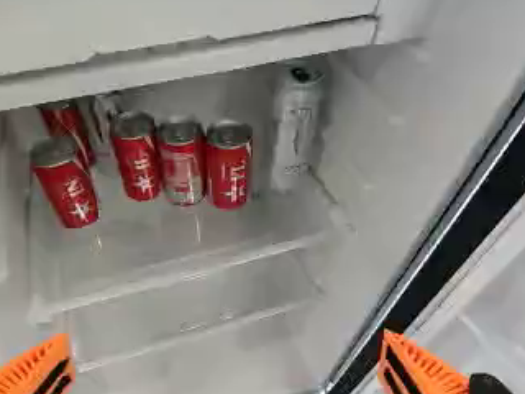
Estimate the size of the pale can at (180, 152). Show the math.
Real size ≈ 10.5 cm
Opposite edges: (178, 118), (185, 203)
Size in pixels = √((185 − 178)² + (203 − 118)²) = 85 px
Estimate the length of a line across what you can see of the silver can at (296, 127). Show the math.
Real size ≈ 4.9 cm
Opposite edges: (274, 123), (315, 131)
Size in pixels = √((315 − 274)² + (131 − 123)²) = 42 px
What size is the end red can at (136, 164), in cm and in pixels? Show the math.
Real size ≈ 10.9 cm
Opposite edges: (130, 114), (142, 200)
Size in pixels = √((142 − 130)² + (200 − 114)²) = 87 px
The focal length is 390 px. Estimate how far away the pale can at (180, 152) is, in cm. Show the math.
Depth = focal length × real size ÷ size in pixels = 390 × 10.5 ÷ 85 = 48.2 cm
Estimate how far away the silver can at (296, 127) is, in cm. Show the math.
Depth = focal length × real size ÷ size in pixels = 390 × 4.9 ÷ 42 = 45.5 cm
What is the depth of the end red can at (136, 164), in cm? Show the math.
Depth = focal length × real size ÷ size in pixels = 390 × 10.9 ÷ 87 = 48.9 cm
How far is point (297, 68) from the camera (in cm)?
43.8
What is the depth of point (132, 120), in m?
0.470
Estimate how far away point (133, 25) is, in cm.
23.9
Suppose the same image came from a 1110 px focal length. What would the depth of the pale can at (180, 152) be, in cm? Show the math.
Depth = focal length × real size ÷ size in pixels = 1110 × 10.5 ÷ 85 = 137.1 cm
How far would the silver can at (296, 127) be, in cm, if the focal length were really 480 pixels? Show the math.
Depth = focal length × real size ÷ size in pixels = 480 × 4.9 ÷ 42 = 56.0 cm
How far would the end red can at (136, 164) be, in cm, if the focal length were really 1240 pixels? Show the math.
Depth = focal length × real size ÷ size in pixels = 1240 × 10.9 ÷ 87 = 155.4 cm
